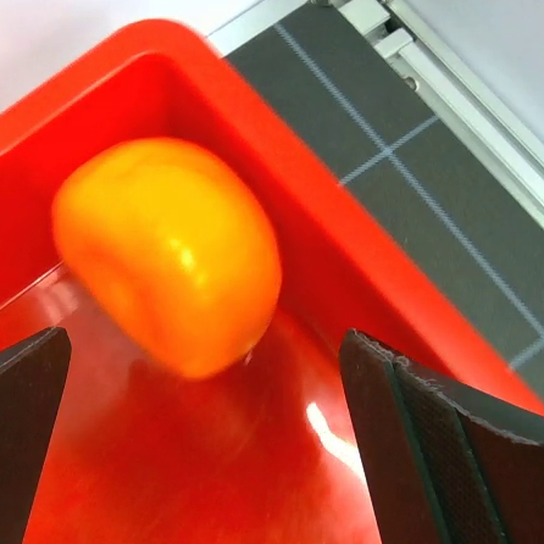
Is the orange fruit @ [166, 237] skinnier than 100 millimeters?
A) Yes
B) No
Answer:
A)
what move in the camera's directions, left/right, up/down and forward/back, gets the red tray @ [228, 476] to where the orange fruit @ [166, 237] is?
A) 20 millimeters to the left, 91 millimeters up, 58 millimeters back
B) 20 millimeters to the left, 91 millimeters down, 58 millimeters back
Answer:
A)
